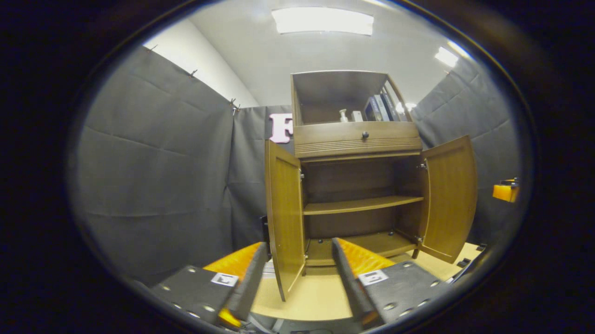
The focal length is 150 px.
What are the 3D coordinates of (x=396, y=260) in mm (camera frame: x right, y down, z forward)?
(489, 511, 464)

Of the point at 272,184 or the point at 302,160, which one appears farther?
the point at 302,160

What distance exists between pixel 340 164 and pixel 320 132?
14.41 inches

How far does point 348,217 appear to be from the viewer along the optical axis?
87.5 cm

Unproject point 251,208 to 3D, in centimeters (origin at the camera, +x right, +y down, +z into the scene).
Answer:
(-36.2, 36.6, 111.9)

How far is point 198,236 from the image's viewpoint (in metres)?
0.695

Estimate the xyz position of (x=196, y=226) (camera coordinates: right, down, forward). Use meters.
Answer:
(-0.623, 0.409, 0.710)

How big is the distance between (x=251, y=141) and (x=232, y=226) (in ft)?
2.836

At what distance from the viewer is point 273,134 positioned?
132.4 cm

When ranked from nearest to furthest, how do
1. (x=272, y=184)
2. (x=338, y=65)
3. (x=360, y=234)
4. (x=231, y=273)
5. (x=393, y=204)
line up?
(x=231, y=273), (x=272, y=184), (x=393, y=204), (x=360, y=234), (x=338, y=65)

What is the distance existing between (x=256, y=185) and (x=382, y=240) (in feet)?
3.352

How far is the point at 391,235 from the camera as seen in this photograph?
715mm

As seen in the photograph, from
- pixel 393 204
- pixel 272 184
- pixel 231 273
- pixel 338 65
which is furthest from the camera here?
pixel 338 65

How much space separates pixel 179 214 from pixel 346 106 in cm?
138.0

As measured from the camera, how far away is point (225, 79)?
1.659m

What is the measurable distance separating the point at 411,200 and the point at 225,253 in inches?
48.27

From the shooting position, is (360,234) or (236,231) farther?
(236,231)

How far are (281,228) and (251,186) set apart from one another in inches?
34.55

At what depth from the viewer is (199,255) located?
2.075 feet

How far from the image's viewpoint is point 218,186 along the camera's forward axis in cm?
100.0

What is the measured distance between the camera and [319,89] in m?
0.877

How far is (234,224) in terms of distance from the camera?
3.499ft

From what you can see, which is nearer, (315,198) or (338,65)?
(315,198)
